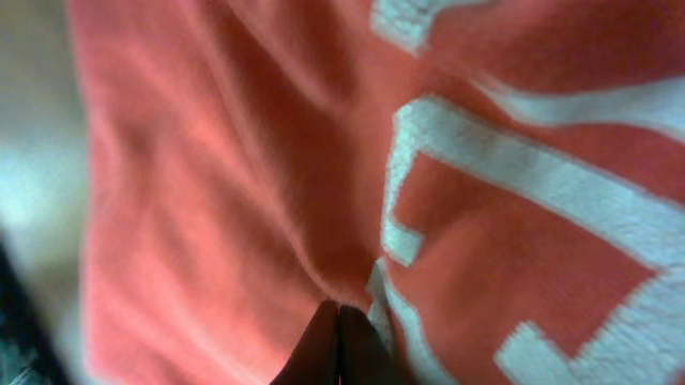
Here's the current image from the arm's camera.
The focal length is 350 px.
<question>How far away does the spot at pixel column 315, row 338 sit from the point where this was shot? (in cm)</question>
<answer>7.0 centimeters.</answer>
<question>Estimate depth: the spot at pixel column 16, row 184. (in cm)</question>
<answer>35.4 centimeters.</answer>
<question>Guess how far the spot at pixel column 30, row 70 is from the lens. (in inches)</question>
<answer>11.0 inches.</answer>
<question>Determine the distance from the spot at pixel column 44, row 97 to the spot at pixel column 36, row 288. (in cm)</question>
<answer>21.9 centimeters.</answer>
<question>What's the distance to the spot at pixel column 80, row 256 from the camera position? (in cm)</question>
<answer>27.0 centimeters.</answer>
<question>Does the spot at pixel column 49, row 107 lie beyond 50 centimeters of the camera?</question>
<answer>No.</answer>
